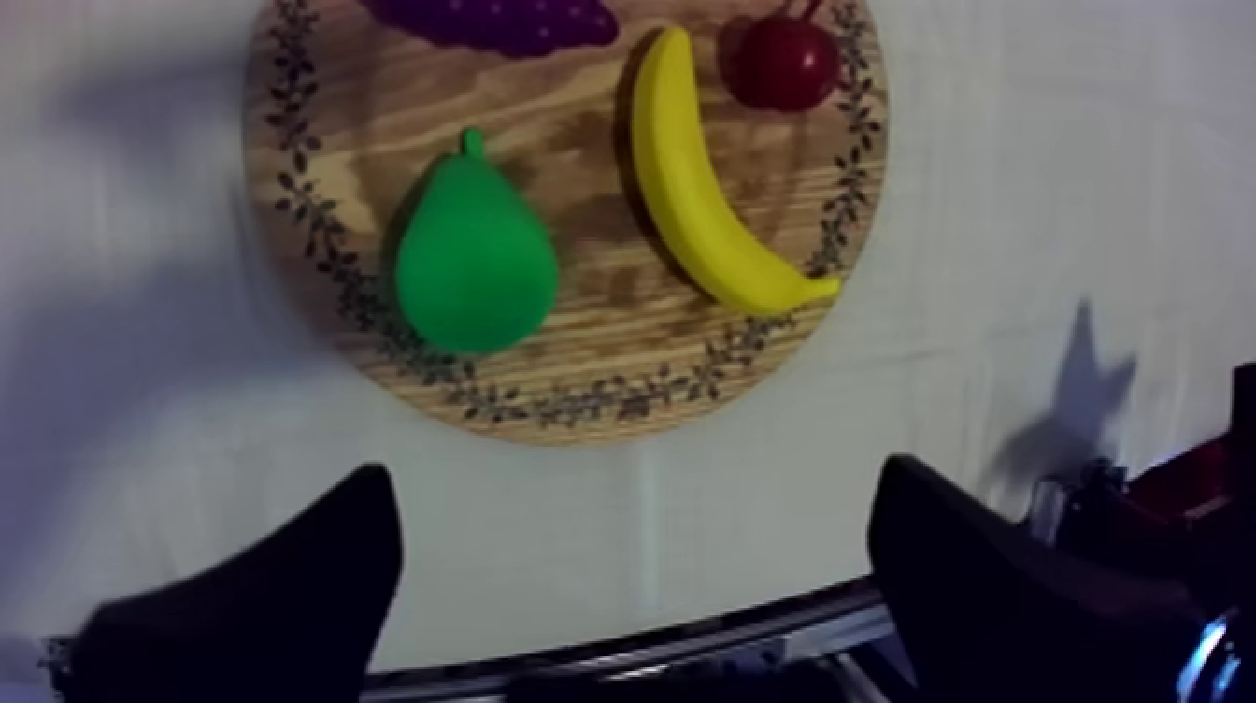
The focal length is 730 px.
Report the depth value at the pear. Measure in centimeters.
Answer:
29.9 centimeters
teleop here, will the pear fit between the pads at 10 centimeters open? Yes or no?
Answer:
yes
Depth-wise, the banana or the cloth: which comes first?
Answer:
the banana
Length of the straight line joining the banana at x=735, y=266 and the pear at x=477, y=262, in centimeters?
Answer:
13.0 centimeters
